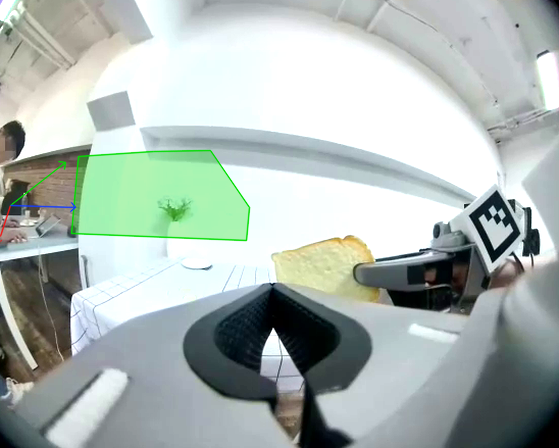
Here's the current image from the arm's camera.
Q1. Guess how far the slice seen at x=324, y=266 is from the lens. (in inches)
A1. 7.5

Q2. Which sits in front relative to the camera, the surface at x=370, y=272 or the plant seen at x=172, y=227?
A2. surface at x=370, y=272

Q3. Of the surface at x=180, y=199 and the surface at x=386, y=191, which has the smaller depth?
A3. surface at x=180, y=199

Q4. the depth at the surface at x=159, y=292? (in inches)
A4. 16.5

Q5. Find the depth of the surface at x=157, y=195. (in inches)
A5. 30.2

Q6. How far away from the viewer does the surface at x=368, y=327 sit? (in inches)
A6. 2.1

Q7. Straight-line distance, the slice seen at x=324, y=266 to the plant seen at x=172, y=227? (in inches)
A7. 31.9

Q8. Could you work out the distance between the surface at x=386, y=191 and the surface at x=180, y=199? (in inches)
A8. 51.5

